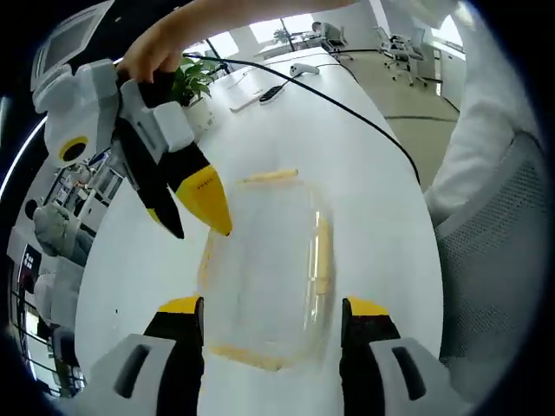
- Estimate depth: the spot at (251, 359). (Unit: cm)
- 16.0 cm
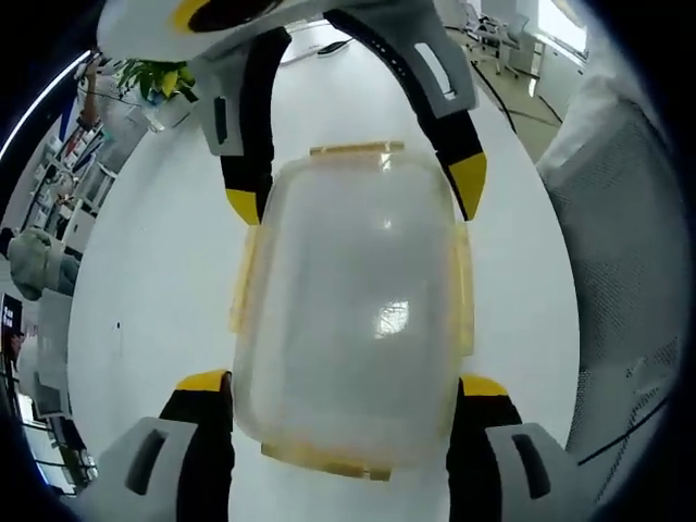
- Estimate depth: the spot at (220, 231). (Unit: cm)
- 23.5 cm
